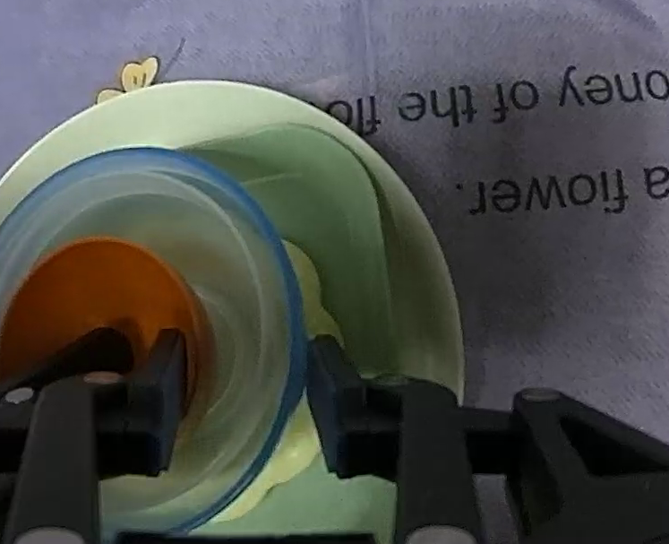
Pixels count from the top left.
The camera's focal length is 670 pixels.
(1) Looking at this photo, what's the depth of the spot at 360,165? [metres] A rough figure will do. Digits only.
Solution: 0.19
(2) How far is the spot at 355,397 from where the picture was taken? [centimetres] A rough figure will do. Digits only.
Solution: 10
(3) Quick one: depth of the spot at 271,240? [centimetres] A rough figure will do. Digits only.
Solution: 15
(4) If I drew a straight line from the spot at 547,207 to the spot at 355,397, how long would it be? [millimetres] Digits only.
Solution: 117
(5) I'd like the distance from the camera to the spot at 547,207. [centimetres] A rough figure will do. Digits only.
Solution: 19
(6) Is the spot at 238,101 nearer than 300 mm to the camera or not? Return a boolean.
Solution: True
